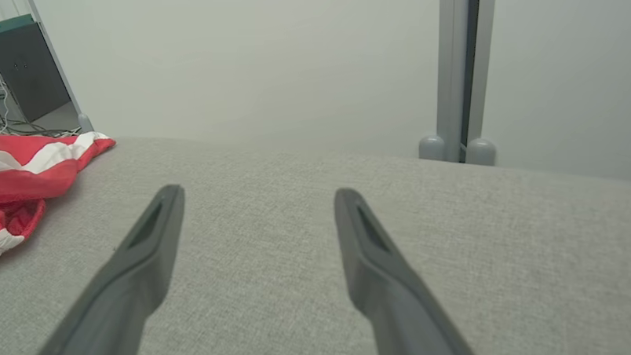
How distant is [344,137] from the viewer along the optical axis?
2.445ft

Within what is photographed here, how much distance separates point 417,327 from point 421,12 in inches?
23.08

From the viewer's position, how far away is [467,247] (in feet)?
0.819

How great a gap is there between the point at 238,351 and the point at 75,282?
14.2cm

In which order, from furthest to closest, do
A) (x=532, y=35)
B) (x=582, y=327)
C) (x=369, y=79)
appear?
(x=369, y=79), (x=532, y=35), (x=582, y=327)

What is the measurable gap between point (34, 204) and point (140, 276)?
338mm

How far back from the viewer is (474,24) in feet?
1.871

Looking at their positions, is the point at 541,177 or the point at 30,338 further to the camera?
the point at 541,177

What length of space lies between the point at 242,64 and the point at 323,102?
18.5 cm

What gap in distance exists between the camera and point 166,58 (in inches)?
32.71

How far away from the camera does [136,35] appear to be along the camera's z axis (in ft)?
2.739

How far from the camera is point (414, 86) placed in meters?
0.640

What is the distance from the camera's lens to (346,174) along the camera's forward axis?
0.357 metres

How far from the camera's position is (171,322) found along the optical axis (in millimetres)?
214

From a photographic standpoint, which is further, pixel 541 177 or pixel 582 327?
pixel 541 177

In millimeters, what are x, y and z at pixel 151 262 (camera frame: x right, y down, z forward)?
(-34, 18, 77)

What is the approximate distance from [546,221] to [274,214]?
185 millimetres

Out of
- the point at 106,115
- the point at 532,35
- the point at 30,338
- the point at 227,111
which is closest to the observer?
the point at 30,338

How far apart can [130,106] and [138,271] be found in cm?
103.2

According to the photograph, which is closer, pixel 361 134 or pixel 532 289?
pixel 532 289

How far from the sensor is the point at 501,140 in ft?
2.066

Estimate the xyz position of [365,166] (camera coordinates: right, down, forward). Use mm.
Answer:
(46, -11, 372)

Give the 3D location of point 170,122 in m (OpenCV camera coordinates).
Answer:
(-0.367, -0.139, 0.941)
